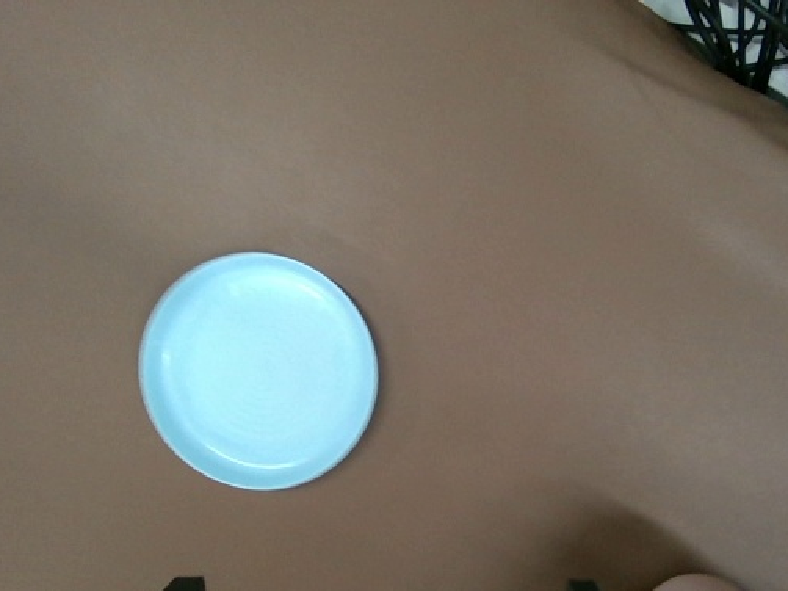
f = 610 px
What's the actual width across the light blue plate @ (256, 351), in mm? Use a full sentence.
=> For the light blue plate @ (256, 351), the width is 188mm.
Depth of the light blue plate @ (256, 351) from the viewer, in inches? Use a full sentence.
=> The light blue plate @ (256, 351) has a depth from the camera of 19.1in.
